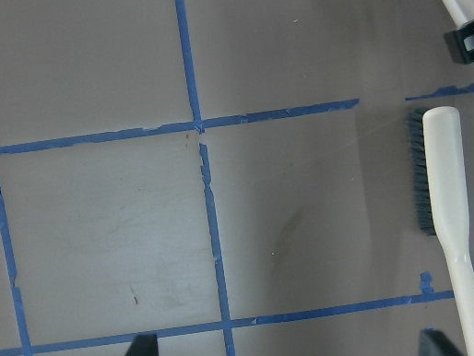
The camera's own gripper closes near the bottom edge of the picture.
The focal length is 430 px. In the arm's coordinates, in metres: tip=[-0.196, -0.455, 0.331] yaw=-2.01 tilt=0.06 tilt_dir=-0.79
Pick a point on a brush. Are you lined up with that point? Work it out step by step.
Brush: at (435, 128)
Where the gripper would land: (259, 224)
Error right in the image ≈ 0.182 m
Error up in the image ≈ 0.102 m
Image right, in the arm's axes = (cos(yaw), sin(yaw)) = (cos(-2.01), sin(-2.01)) = (-0.425, -0.905)
Image up, in the arm's axes = (-sin(yaw), cos(yaw)) = (0.905, -0.425)
Move = error right × image right + error up × image up = 0.182 × (-0.425, -0.905) + 0.102 × (0.905, -0.425) = (0.015, -0.208) m
Target = tip + move = (-0.196, -0.455) + (0.015, -0.208) = (-0.181, -0.663) m
Length of the move = √(0.015² + (-0.208)²) = 0.209 m
Lined up (within 0.02 m)? 0.209 ≥ 0.02, so no
